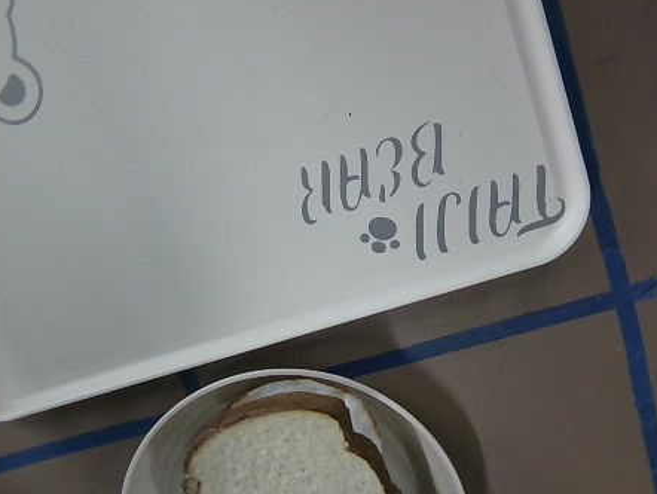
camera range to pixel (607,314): 36.3 centimeters
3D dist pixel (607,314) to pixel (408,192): 12.6 centimeters
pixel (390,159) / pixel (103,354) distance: 19.8 centimeters
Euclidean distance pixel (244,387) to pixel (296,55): 17.8 centimeters
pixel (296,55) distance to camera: 36.0 centimeters
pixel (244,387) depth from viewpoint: 37.9 centimeters
